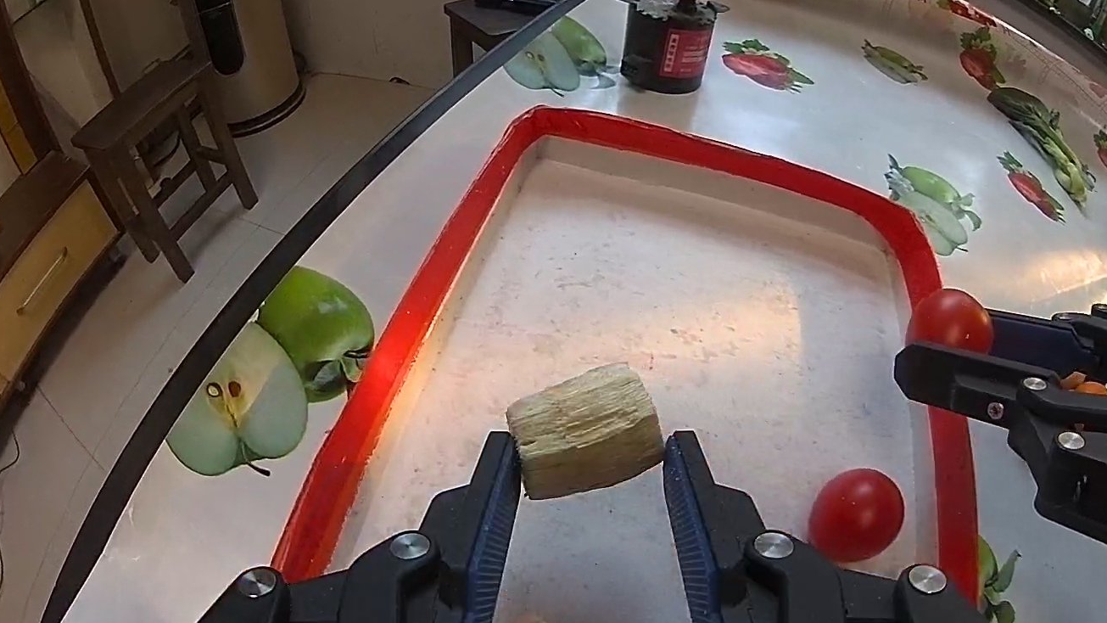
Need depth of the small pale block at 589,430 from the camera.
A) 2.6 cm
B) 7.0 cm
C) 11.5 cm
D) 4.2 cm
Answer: C)
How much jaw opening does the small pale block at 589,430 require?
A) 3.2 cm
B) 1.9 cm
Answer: A)
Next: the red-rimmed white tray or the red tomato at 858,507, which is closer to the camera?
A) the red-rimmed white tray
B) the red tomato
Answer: B)
